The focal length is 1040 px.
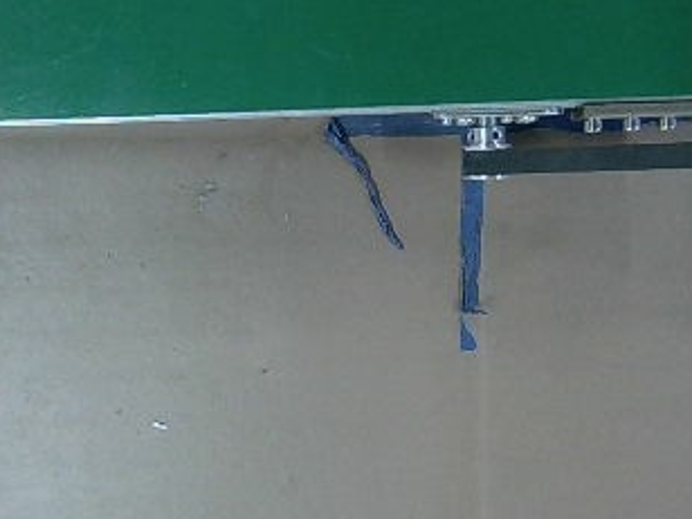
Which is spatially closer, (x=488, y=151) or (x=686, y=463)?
(x=488, y=151)

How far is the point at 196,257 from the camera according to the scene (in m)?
0.465

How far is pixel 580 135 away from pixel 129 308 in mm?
211

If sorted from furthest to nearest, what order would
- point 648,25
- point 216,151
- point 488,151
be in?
point 216,151 > point 488,151 > point 648,25

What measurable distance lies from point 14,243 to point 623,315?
10.75 inches

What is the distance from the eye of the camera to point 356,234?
0.464m

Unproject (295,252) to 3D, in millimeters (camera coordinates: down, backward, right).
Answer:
(-3, -465, -22)

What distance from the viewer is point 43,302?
1.536 feet

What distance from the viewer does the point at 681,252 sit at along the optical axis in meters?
0.462

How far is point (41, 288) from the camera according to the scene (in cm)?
46.7

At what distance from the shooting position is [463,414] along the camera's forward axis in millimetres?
471

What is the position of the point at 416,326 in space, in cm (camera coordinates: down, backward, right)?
(3.0, -46.7, 3.2)

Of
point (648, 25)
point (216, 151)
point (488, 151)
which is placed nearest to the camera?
point (648, 25)

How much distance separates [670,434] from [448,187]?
15.2 cm

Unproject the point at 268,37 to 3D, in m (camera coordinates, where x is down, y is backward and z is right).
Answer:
(-0.083, -0.388, -0.029)

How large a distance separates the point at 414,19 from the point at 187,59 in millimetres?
86

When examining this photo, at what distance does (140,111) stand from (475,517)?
0.236 metres

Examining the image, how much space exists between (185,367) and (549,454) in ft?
0.555

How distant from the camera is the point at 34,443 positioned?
0.474 meters

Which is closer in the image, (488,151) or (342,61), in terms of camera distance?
(342,61)

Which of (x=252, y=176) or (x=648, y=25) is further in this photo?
(x=252, y=176)

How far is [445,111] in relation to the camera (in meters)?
0.393

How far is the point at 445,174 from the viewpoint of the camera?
1.510 ft
